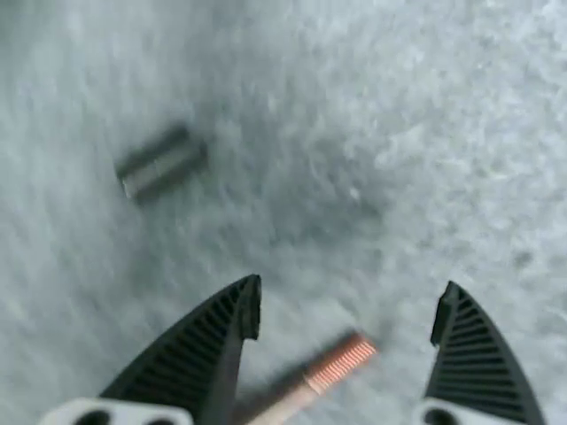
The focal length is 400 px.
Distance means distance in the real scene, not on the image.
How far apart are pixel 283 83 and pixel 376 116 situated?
0.144 feet

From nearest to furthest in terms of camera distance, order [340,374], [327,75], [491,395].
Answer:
[491,395] → [340,374] → [327,75]

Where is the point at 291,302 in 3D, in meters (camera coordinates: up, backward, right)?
(-0.036, -0.163, -0.001)

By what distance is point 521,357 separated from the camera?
157 millimetres

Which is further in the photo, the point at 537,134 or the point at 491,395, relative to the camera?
the point at 537,134

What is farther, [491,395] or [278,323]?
[278,323]

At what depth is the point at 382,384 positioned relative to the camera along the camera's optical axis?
0.157m

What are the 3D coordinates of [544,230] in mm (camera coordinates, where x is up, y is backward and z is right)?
(-7, -165, 103)

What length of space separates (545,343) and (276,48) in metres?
0.167

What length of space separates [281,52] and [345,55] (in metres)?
0.029

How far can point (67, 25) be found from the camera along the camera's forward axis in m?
0.187

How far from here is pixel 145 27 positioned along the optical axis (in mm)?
185

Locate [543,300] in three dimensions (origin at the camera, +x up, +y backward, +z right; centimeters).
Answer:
(-3.5, -16.0, 10.0)

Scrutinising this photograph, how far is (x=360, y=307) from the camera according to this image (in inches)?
6.36

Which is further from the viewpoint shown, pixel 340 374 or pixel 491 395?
pixel 340 374

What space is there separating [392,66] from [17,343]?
0.651 ft

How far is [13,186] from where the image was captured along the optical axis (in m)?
0.174

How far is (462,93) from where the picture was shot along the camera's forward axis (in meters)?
0.176

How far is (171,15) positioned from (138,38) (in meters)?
0.019

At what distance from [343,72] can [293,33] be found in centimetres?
2.9

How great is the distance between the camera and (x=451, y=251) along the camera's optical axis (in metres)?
0.164

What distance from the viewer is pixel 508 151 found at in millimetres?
171

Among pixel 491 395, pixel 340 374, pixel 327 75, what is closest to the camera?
pixel 491 395
